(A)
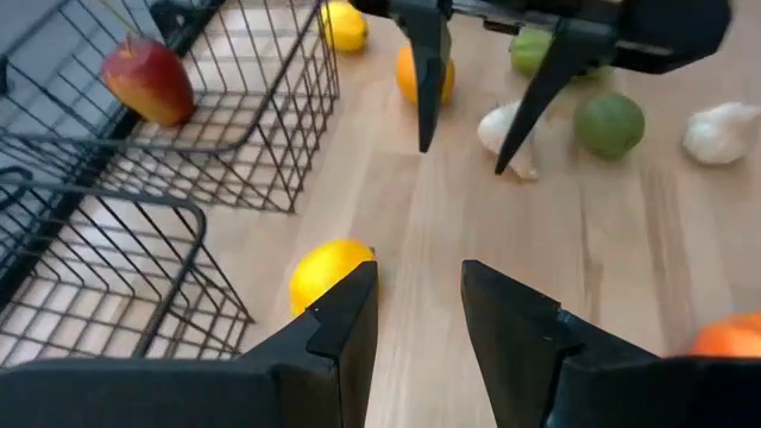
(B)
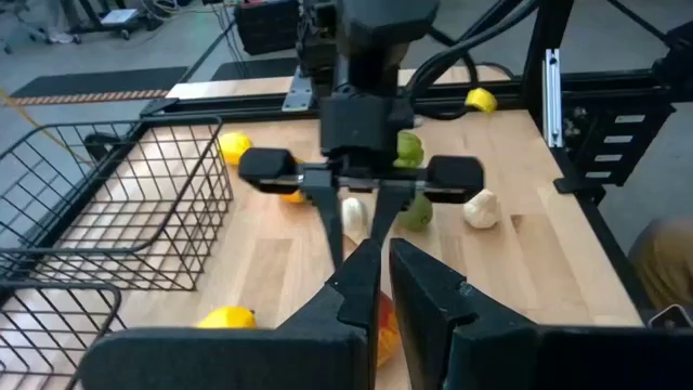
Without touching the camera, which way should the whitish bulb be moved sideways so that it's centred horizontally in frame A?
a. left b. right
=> a
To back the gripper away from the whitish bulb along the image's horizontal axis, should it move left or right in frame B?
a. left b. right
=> a
